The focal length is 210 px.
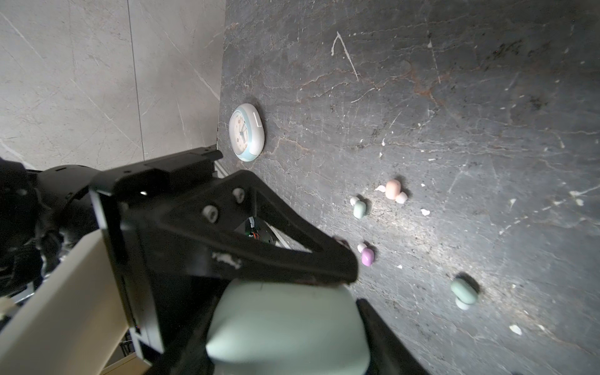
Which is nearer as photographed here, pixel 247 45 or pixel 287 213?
pixel 287 213

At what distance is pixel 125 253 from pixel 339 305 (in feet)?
0.29

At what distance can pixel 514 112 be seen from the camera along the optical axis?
0.17 meters

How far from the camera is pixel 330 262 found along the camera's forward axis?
82 millimetres

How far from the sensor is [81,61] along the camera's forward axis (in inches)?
17.25

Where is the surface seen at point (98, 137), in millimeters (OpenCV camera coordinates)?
(-464, -117, 515)

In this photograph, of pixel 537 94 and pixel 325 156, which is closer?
pixel 537 94

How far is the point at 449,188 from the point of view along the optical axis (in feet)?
0.67

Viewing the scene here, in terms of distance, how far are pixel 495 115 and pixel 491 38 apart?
57mm

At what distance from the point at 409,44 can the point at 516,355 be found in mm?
287

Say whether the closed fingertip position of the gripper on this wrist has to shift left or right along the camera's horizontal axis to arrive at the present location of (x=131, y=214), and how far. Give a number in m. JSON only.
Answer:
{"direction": "left", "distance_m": 0.057}

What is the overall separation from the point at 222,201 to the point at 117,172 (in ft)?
0.14

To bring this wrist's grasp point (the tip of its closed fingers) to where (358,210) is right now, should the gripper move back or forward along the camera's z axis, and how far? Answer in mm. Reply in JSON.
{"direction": "forward", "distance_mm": 177}

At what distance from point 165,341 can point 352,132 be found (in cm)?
26.5

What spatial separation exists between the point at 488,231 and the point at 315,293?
202mm

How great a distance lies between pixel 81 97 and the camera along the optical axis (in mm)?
464

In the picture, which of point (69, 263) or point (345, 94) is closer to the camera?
point (69, 263)

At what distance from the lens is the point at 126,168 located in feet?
0.28

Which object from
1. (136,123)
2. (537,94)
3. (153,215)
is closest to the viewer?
(153,215)

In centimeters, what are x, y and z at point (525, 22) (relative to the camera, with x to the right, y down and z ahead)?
(17.5, -11.4, 15.5)

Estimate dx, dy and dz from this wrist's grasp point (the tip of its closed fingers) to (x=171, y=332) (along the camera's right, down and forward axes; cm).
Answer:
(-5.2, 1.2, 0.2)

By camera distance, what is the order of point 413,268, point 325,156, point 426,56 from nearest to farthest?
point 426,56 → point 413,268 → point 325,156

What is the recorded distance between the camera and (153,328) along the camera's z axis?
93 mm

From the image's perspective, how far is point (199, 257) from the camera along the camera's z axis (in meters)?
0.08

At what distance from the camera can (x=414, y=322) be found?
0.819 feet

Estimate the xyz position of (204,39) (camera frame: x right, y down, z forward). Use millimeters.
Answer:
(-216, -364, 548)

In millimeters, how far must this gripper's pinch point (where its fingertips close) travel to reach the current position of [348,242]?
232
